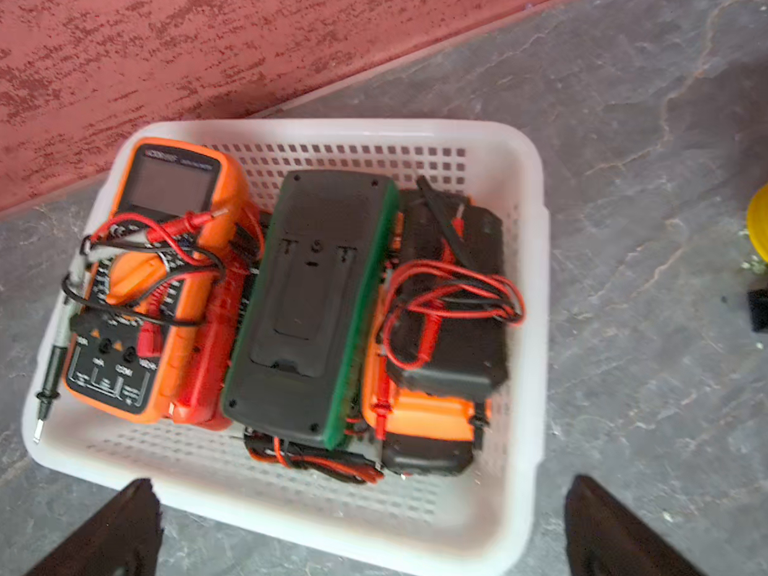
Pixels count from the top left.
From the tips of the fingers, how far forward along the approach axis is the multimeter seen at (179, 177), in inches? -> Approximately 8.4 in
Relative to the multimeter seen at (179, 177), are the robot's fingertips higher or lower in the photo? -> Lower
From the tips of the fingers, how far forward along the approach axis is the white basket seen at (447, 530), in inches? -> Approximately 3.6 in
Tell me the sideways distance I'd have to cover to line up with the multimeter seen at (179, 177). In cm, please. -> 12.1 cm left
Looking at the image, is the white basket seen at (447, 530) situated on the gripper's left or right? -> Right
